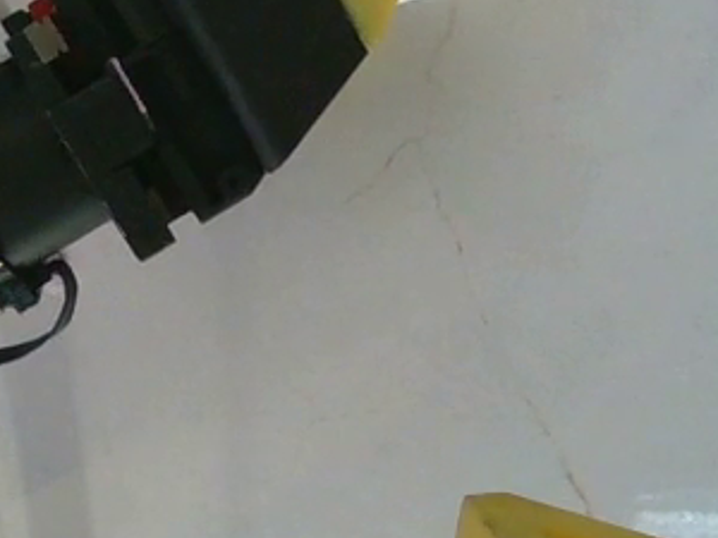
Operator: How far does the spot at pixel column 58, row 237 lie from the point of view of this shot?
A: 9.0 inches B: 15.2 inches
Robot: A
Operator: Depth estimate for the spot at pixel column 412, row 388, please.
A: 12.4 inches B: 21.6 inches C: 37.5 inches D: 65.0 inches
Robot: A
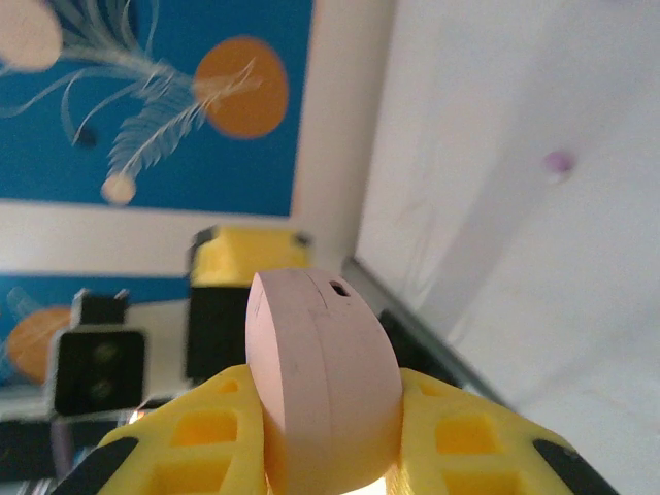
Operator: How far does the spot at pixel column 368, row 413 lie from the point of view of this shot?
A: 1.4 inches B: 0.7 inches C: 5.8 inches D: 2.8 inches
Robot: D
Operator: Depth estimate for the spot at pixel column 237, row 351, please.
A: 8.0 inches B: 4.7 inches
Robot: A
